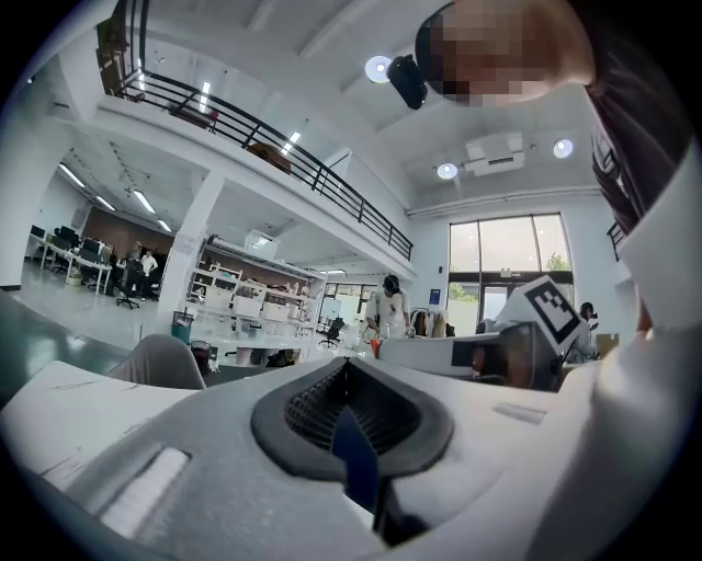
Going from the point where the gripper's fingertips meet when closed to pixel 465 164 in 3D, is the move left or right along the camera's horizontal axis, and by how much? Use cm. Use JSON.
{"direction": "right", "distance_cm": 304.1}

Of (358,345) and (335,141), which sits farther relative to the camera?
(358,345)

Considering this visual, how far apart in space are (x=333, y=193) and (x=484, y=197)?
13.743ft

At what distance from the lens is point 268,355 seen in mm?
2356

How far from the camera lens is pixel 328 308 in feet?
23.488

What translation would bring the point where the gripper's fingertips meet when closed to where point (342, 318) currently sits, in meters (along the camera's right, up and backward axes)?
(-0.232, -1.543, -6.467)

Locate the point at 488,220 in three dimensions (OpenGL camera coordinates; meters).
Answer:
(4.288, 1.782, -4.031)

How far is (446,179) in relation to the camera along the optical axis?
14.687 feet

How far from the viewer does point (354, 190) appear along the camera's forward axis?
334.6 cm

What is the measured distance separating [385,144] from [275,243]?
4.379m

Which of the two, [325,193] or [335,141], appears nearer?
[325,193]

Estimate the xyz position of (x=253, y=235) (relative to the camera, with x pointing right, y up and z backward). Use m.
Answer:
(-1.297, 0.606, -2.067)

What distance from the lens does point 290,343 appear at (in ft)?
8.276

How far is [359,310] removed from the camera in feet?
20.592

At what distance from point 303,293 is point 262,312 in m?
0.837

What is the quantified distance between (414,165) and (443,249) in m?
2.787

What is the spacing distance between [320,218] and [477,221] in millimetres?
4792

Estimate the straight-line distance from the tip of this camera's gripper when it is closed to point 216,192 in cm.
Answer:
245.6

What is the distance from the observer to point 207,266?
1648mm

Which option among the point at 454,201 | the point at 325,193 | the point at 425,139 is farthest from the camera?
the point at 454,201

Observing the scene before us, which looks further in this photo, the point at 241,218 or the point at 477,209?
the point at 477,209

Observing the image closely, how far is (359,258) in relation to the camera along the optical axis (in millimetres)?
4379

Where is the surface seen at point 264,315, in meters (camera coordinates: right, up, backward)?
(-1.145, -0.498, -2.115)

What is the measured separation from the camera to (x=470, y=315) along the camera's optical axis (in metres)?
3.860

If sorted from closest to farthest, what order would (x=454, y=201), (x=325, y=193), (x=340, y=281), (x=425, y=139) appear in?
(x=325, y=193) < (x=425, y=139) < (x=454, y=201) < (x=340, y=281)

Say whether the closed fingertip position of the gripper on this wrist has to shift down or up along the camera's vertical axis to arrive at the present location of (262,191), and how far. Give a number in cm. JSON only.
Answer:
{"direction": "up", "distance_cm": 125.1}

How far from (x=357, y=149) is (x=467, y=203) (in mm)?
3417
